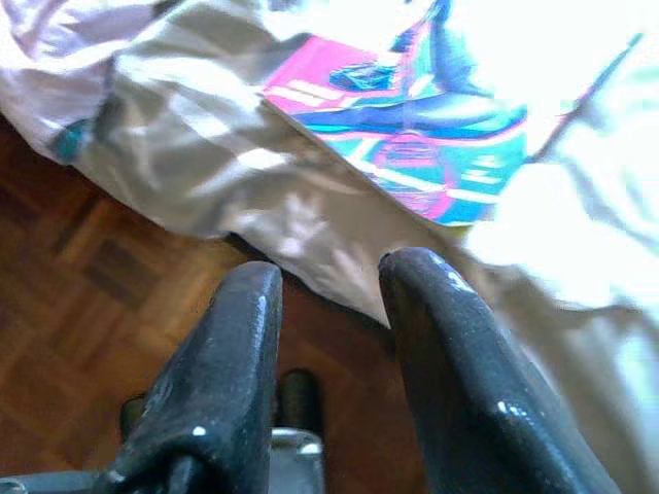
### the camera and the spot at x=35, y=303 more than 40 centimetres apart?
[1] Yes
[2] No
1

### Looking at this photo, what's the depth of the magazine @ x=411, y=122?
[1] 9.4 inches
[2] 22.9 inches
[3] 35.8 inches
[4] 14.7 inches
1

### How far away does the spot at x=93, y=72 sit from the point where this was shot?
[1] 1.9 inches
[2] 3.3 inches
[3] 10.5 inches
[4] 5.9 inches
3

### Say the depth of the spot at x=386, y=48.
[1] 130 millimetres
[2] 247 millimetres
2

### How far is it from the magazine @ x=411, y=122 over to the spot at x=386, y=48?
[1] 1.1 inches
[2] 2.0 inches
2

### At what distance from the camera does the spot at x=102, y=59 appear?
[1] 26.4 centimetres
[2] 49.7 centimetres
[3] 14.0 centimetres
1

